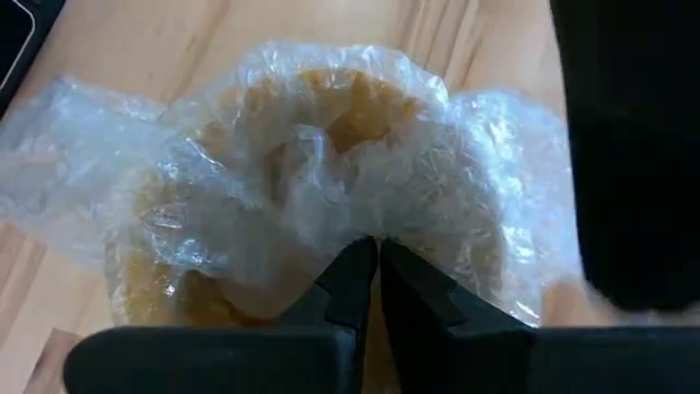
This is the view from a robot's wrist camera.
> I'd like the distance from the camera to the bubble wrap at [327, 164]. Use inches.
About 4.4 inches from the camera.
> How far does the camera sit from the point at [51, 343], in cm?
About 13.0 centimeters from the camera.
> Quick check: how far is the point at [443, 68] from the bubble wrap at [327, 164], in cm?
About 7.8 centimeters, straight-line.
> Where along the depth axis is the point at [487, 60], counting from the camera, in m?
That's 0.157 meters.
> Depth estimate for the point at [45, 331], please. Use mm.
The depth is 129 millimeters.
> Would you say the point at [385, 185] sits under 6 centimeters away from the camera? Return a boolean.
False
